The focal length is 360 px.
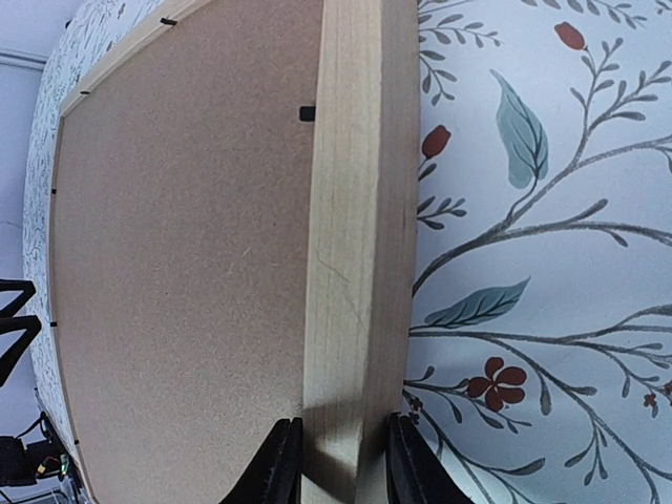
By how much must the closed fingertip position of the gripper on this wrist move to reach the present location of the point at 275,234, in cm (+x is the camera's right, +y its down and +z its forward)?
(-2.2, -5.7, 2.3)

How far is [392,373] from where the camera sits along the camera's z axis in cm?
9.0

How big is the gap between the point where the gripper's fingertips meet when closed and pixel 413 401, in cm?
2.3

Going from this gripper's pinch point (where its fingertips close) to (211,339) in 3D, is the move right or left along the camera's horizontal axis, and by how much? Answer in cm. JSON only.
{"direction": "left", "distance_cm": 5.2}

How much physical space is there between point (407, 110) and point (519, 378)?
0.251 feet

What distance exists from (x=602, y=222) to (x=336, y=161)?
0.220 feet

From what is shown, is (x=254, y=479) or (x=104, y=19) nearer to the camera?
(x=254, y=479)

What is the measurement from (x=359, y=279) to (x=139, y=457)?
8.71 inches

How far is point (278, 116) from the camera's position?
117 mm

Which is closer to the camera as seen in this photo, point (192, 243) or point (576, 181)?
point (576, 181)

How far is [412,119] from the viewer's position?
0.299ft

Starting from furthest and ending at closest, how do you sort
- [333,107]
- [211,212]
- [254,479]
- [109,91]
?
1. [109,91]
2. [211,212]
3. [333,107]
4. [254,479]

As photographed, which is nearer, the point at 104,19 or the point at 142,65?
the point at 142,65

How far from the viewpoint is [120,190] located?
0.594 feet

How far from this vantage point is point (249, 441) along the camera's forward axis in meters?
0.126

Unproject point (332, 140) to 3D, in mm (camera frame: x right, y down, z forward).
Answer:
(-1, -27, 84)

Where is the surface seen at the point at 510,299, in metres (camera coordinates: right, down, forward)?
(0.044, 0.013, 0.084)

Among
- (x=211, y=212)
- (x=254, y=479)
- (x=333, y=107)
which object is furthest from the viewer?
(x=211, y=212)

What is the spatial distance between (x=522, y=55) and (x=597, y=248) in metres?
0.054

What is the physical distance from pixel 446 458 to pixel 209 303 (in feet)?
0.337

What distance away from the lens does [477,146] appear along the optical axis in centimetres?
8.7

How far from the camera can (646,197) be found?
0.063m

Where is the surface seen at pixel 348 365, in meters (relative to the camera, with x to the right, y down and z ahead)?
(0.002, 0.027, 0.082)

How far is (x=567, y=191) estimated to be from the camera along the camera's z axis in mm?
75

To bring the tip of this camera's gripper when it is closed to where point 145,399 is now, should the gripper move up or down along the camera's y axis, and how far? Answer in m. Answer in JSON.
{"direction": "down", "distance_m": 0.033}

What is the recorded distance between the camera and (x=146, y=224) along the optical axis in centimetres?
16.2

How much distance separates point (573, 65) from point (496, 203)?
0.044 m
